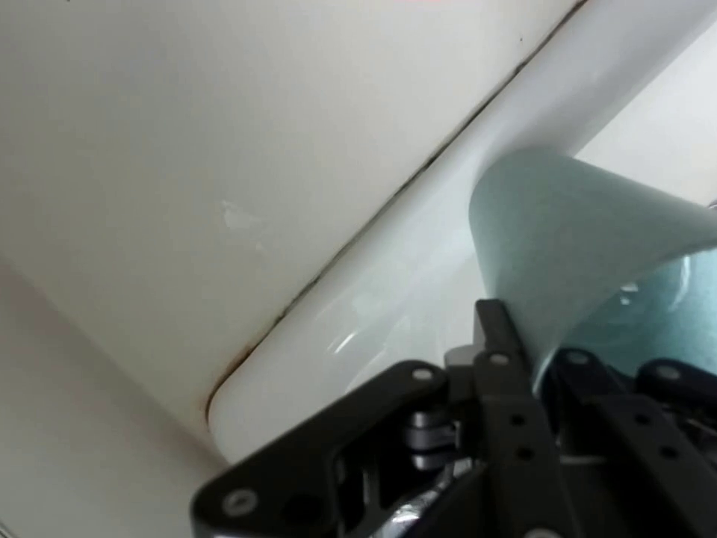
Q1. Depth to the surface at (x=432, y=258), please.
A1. 263mm

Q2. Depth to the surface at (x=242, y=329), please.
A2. 304mm

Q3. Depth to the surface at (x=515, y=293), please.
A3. 155mm

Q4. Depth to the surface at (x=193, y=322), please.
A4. 309mm

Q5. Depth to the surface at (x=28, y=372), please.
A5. 291mm

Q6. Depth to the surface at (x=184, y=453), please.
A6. 311mm

